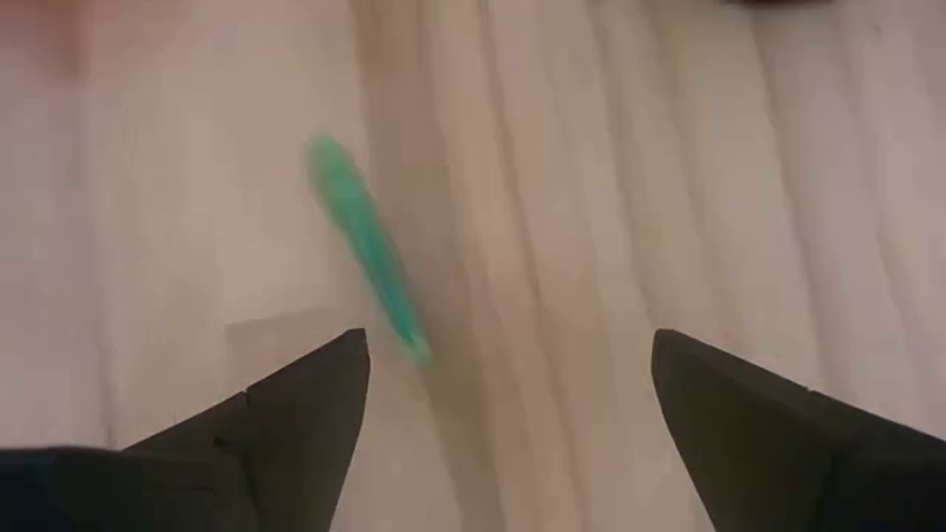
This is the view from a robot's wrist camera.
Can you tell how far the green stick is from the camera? 7 inches
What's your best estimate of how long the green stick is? 4 inches
